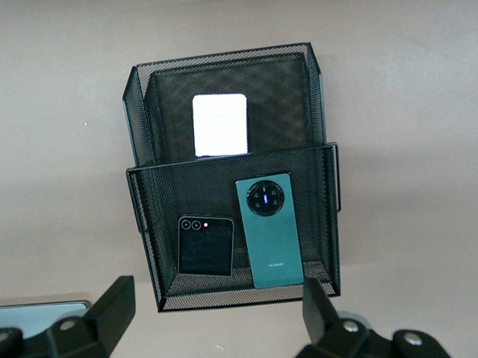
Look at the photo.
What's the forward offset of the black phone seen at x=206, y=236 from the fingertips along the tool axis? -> Along where the gripper points, the separation between its tips and the black phone seen at x=206, y=236 is 8.8 in.
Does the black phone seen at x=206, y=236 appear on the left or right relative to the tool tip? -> Relative to the end effector, the black phone seen at x=206, y=236 falls on the left.
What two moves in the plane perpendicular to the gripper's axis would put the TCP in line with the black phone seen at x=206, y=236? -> The in-plane displacement from the gripper axis to the black phone seen at x=206, y=236 amounts to 1.3 in to the left and 1.7 in down.
